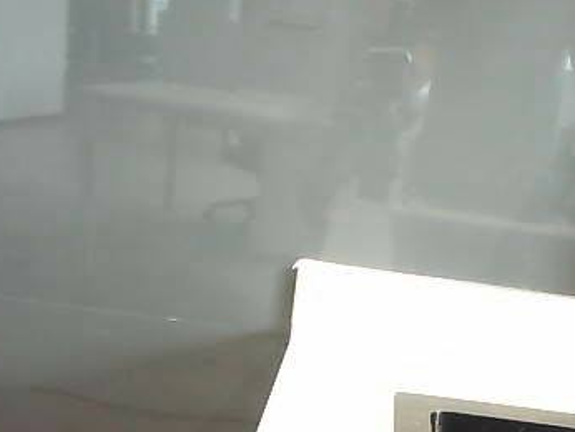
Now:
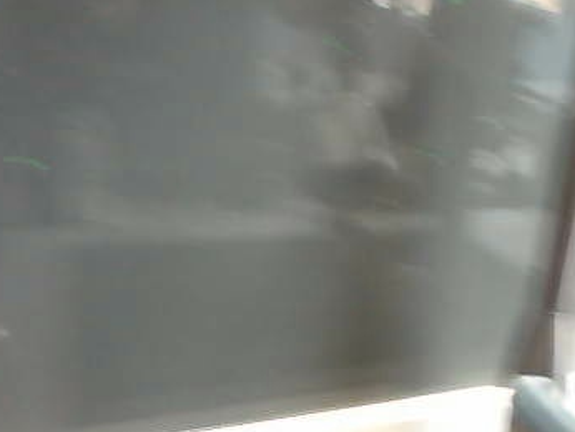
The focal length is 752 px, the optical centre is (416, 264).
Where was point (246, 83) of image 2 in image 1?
[554, 61]
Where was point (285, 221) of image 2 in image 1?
[563, 157]
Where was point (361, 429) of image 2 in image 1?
out of view
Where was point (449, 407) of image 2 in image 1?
out of view
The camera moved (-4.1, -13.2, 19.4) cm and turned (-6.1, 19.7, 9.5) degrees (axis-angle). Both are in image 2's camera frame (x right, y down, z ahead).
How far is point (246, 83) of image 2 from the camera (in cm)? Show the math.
Match in image 1: (554, 61)
Lens distortion: small
Without the rotation = (554, 61) rotated by (6.1, -19.7, -9.5) degrees = (250, -28)
Disparity in y = -28 - 83 = -111 px
Pixels from centre = -28 - 264 = -292 px
Depth = (focal length · move down - pixels from centre · move ahead) / disparity = (752 · (-13.2) - (-292) · 19.4) / (-111) = (-9926.4 - (-5664.8)) / (-111) = -4261.6 / (-111) = 38.4 cm
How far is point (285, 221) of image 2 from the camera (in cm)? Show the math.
Match in image 1: (563, 157)
Lens distortion: small
Without the rotation = (563, 157) rotated by (6.1, -19.7, -9.5) degrees = (276, 72)
Disparity in y = 72 - 221 = -149 px
Pixels from centre = 72 - 264 = -192 px
Depth = (focal length · move down - pixels from centre · move ahead) / disparity = (752 · (-13.2) - (-192) · 19.4) / (-149) = (-9926.4 - (-3724.8)) / (-149) = -6201.6 / (-149) = 41.6 cm
